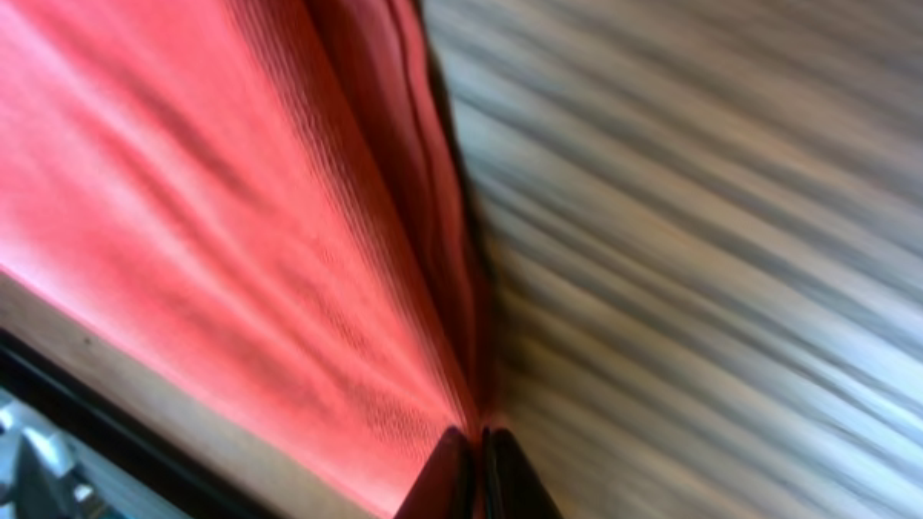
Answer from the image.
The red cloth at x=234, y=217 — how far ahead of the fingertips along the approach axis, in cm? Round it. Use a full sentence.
The gripper's remaining advance to be level with the red cloth is 2 cm.
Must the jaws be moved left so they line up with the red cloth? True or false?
true
